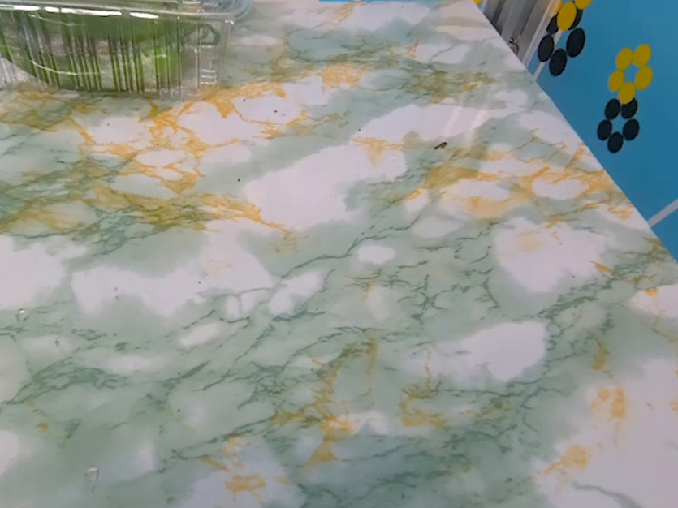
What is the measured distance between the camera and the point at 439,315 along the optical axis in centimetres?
24.9

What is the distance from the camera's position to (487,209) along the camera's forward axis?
0.305 m

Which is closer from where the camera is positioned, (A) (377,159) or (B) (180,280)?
(B) (180,280)

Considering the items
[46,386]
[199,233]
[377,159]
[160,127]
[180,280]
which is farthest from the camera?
[377,159]

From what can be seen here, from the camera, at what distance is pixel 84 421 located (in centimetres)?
17.4

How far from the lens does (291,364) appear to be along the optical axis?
0.699 ft

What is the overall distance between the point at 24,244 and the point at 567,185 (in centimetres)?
28.1

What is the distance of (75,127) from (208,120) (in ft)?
0.239

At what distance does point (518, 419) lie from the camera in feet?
0.733

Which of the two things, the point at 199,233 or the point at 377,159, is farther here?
the point at 377,159

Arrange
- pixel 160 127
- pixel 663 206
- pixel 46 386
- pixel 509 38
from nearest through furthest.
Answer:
1. pixel 46 386
2. pixel 160 127
3. pixel 663 206
4. pixel 509 38

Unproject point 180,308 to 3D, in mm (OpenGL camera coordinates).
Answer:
(-66, -21, -217)

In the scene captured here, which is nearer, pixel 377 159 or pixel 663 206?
pixel 377 159

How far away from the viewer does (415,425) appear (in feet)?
0.688

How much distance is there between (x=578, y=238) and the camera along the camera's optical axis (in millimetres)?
306

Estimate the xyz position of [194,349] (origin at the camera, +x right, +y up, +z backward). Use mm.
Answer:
(-57, -35, -206)

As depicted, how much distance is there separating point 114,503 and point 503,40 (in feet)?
1.313

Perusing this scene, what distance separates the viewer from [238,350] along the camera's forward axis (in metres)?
0.211

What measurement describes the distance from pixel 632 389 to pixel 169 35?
0.863 ft

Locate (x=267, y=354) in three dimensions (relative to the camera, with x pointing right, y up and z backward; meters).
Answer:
(-0.029, -0.037, -0.214)

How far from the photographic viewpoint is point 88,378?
0.608 feet

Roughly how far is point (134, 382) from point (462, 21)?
0.365 m

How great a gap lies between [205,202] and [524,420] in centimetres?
16.2
